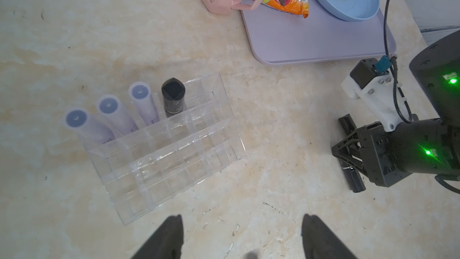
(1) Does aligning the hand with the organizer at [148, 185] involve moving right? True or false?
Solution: False
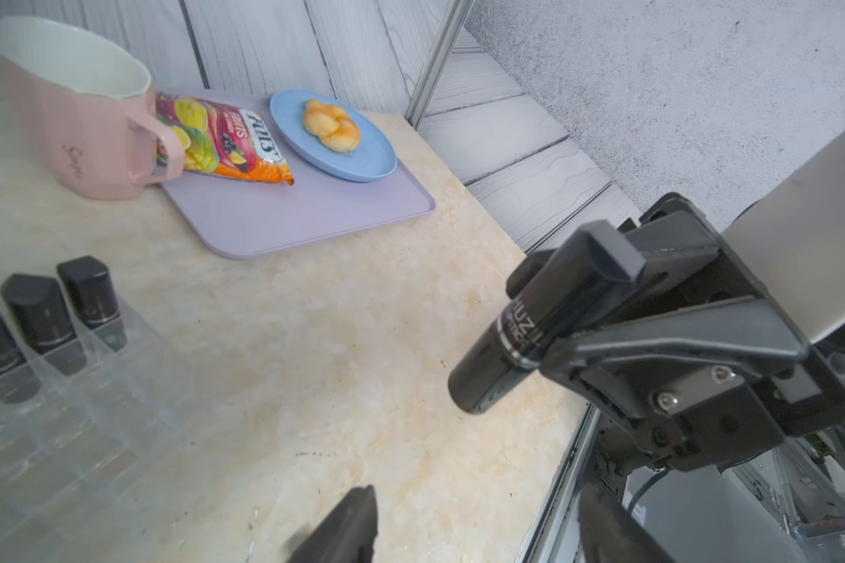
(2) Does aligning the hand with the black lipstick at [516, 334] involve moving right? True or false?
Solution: True
